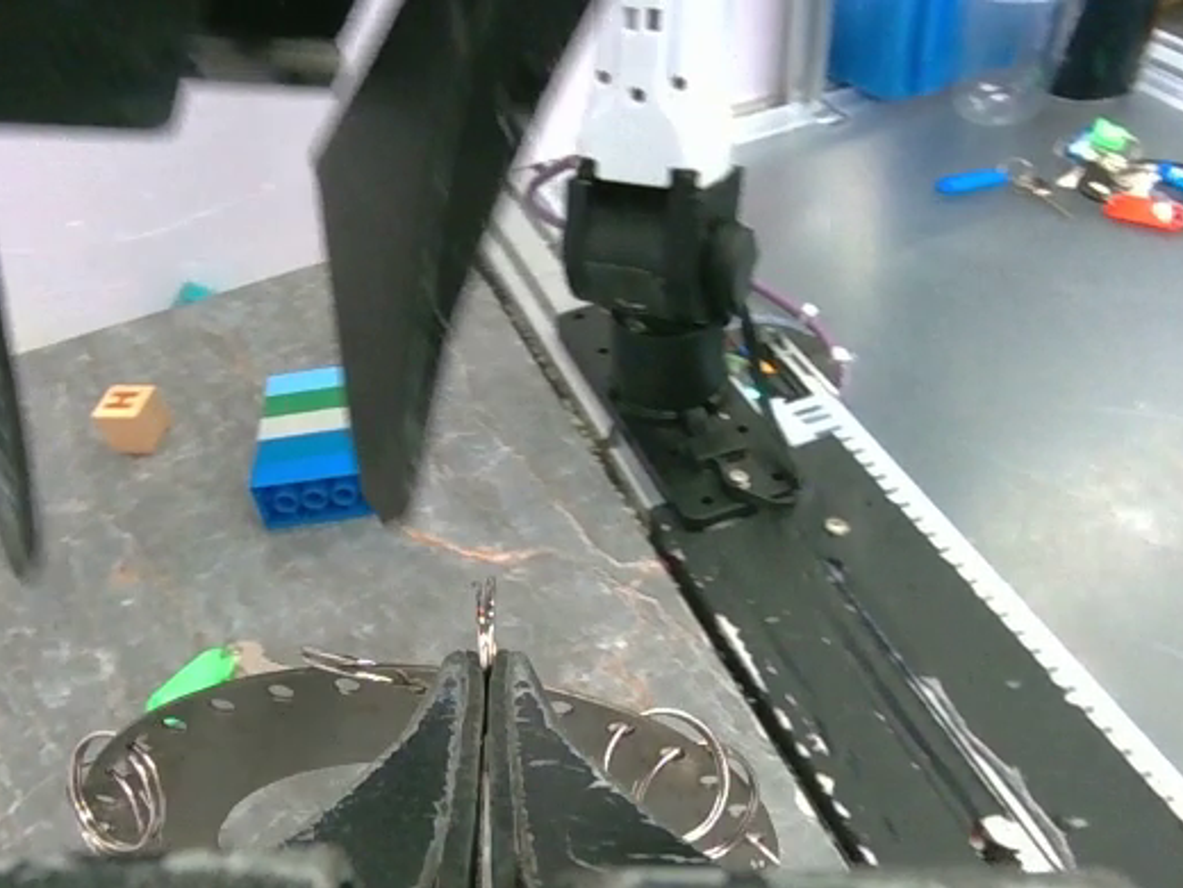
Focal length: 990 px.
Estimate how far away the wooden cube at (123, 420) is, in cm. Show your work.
Actual size ≈ 4.3 cm
Endpoints: (94, 420), (169, 420)
Apparent size = 169 - 94 = 75 px
Depth = focal length * actual size / apparent size = 990 * 4.3 / 75 = 56.8 cm
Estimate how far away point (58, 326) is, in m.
0.732
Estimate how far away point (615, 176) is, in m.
0.439
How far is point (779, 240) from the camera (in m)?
0.657
